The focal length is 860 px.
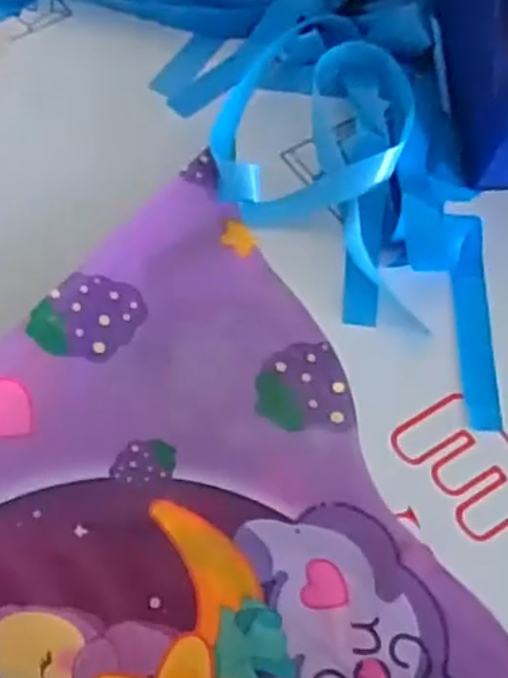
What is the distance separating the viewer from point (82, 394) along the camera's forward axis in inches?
22.05

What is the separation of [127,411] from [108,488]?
0.056 meters

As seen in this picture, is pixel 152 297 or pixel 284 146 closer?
pixel 152 297

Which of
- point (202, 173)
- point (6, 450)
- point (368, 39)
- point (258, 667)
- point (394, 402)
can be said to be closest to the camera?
point (258, 667)

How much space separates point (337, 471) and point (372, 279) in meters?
0.154

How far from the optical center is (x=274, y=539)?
1.717ft

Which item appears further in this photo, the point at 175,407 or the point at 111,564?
the point at 175,407

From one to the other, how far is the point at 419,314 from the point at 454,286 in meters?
0.035

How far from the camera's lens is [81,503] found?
0.520 meters

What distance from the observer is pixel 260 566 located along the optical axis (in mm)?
514

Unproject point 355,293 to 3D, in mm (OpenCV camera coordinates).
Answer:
(71, -31, 634)

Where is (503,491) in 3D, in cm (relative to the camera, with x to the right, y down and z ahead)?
(16.0, 10.0, 56.2)

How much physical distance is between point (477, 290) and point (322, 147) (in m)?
0.161

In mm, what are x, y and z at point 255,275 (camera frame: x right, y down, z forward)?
(0, -44, 633)

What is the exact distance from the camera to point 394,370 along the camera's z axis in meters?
0.600

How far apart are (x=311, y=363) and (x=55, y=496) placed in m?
0.197

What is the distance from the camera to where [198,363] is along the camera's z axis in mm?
590

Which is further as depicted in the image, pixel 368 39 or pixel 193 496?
pixel 368 39

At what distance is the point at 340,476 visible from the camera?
0.552 metres

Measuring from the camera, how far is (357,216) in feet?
2.131

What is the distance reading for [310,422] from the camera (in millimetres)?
571

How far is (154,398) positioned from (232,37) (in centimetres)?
34.2

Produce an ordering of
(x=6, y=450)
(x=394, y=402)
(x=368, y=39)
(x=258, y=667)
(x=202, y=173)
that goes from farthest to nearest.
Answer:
(x=368, y=39)
(x=202, y=173)
(x=394, y=402)
(x=6, y=450)
(x=258, y=667)
